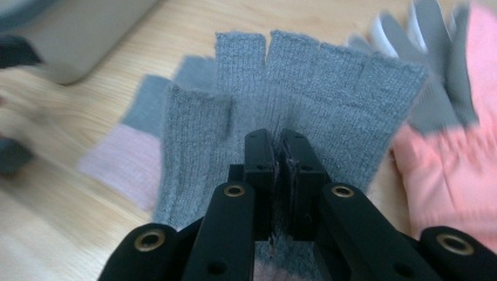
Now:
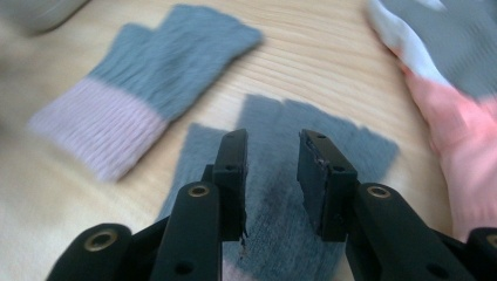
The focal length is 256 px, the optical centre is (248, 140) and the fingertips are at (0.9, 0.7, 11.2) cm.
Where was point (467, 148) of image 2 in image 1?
[417, 172]
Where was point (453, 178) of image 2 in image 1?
[410, 194]
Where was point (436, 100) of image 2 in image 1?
[398, 136]
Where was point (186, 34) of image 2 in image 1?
[198, 82]
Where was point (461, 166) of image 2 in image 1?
[414, 186]
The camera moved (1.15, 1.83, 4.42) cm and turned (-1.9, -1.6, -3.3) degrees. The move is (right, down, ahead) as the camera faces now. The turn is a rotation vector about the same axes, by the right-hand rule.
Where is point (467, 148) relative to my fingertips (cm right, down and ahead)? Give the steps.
In image 1: (417, 172)
Lens distortion: small
Without the rotation = (417, 172) rotated by (1.9, 1.6, 3.3) degrees = (425, 174)
Parallax in x = 425 - 467 = -42 px
Pixels from centre = 425 - 248 = 177 px
Depth = (focal length * move right - pixels from centre * move ahead) / parallax = (256 * 1.15 - 177 * 4.42) / (-42) = (294.4 - 782.34) / (-42) = -487.94 / (-42) = 11.6 cm
Right of the camera ≈ 10.1 cm
Down from the camera ≈ 0.4 cm
From the fingertips = (right, down, depth) - fingertips = (10.1, 0.4, 11.6) - (0.9, 0.7, 11.2) = (9.2, -0.3, 0.4) cm
Between the fingers? no
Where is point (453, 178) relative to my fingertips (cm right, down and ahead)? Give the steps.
In image 1: (410, 194)
Lens distortion: small
Without the rotation = (410, 194) rotated by (1.9, 1.6, 3.3) degrees = (416, 196)
Parallax in x = 416 - 453 = -37 px
Pixels from centre = 416 - 248 = 168 px
Depth = (focal length * move right - pixels from centre * move ahead) / parallax = (256 * 1.15 - 168 * 4.42) / (-37) = (294.4 - 742.56) / (-37) = -448.16 / (-37) = 12.1 cm
Right of the camera = (x - centre x) * depth / focal length = (453 - 248) * 12.1 / 256 = 9.7 cm
Down from the camera = (y - centre y) * depth / focal length = (178 - 140) * 12.1 / 256 = 1.8 cm
From the fingertips = (right, down, depth) - fingertips = (9.7, 1.8, 12.1) - (0.9, 0.7, 11.2) = (8.8, 1.1, 0.9) cm
Between the fingers? no
